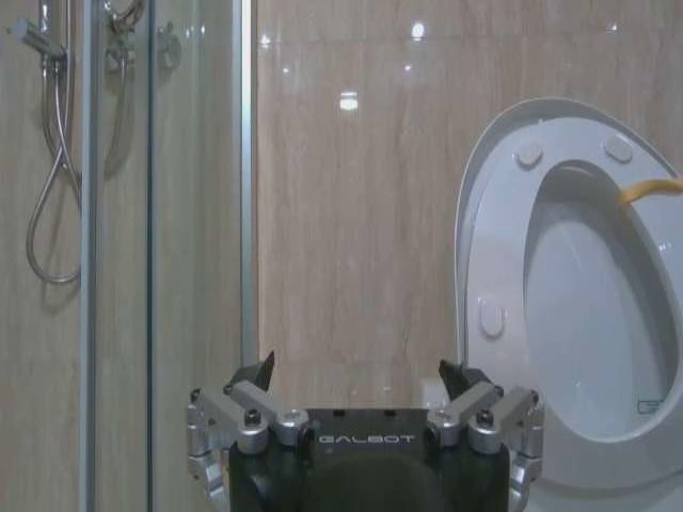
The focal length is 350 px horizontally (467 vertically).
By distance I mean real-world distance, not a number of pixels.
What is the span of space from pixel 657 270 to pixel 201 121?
71.3 centimetres

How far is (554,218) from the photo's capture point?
1.806 ft

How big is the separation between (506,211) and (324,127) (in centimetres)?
45.1

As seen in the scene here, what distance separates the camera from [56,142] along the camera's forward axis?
824mm

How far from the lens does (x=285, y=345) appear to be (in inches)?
29.68

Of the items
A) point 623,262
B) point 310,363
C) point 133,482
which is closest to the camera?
point 133,482

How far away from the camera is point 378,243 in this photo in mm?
773

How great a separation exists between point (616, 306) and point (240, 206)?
69.2cm

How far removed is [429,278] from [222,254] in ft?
1.436

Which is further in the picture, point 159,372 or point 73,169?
point 73,169

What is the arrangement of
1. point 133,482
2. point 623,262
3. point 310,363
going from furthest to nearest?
point 310,363
point 623,262
point 133,482

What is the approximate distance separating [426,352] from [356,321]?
15.9 centimetres

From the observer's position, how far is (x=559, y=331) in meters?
0.525

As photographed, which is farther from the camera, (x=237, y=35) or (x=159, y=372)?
(x=237, y=35)

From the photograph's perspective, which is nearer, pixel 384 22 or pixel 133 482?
pixel 133 482

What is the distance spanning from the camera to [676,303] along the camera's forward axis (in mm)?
451

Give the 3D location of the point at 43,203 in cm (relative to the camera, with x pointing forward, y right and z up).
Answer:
(82.3, -70.5, 10.0)

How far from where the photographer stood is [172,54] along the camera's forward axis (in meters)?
0.500

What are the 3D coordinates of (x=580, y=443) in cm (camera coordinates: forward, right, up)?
(41.4, 29.3, -16.8)

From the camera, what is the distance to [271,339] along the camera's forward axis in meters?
0.756

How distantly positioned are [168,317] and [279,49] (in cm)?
57.9

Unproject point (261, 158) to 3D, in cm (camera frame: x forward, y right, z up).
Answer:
(80.0, -18.2, 17.6)

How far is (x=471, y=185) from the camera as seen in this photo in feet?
1.756
